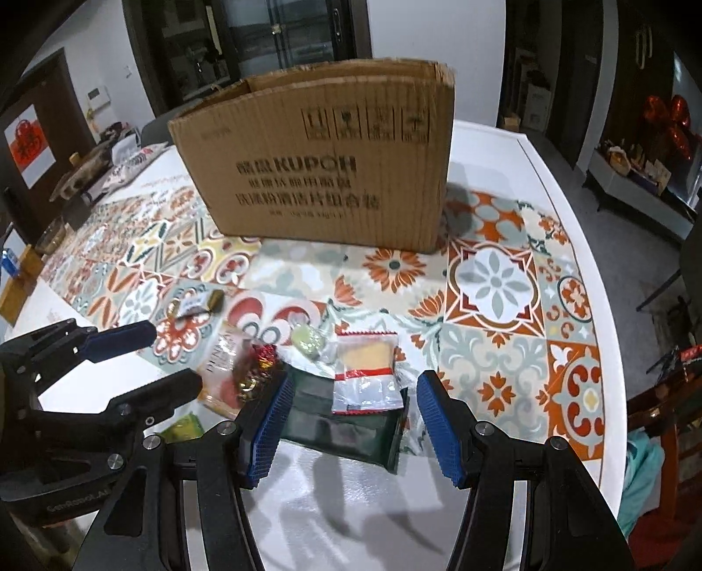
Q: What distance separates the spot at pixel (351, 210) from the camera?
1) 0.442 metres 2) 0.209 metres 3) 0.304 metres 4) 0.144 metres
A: 2) 0.209 metres
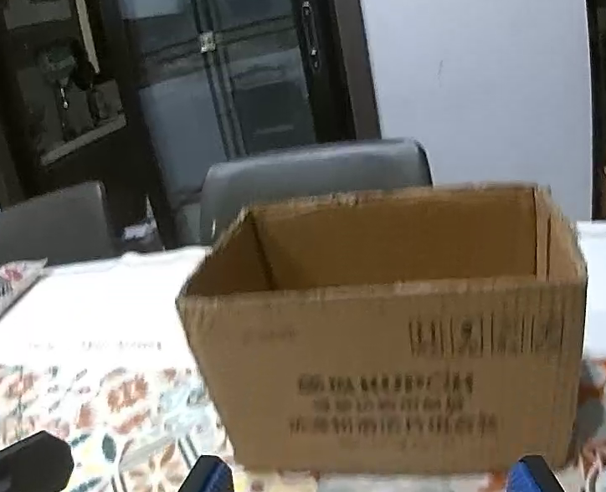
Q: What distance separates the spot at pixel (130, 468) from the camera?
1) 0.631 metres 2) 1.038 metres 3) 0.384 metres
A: 3) 0.384 metres
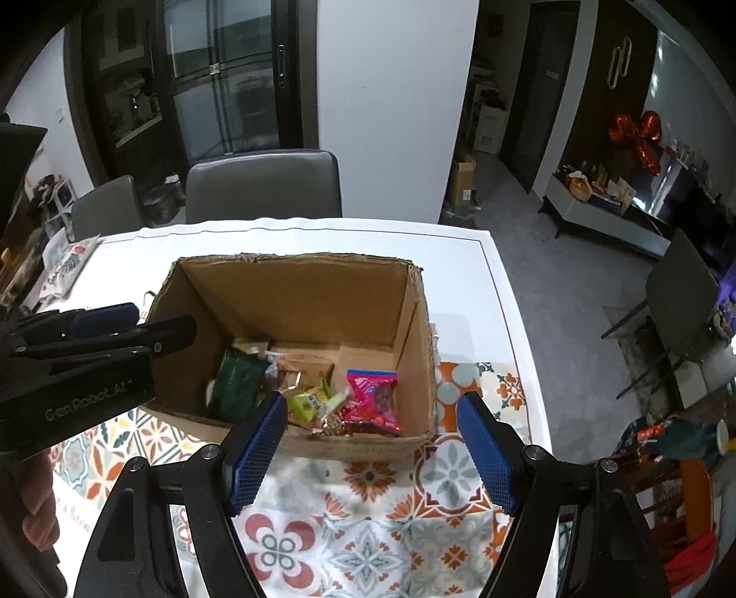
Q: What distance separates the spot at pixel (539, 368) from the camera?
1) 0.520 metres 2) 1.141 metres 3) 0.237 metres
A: 2) 1.141 metres
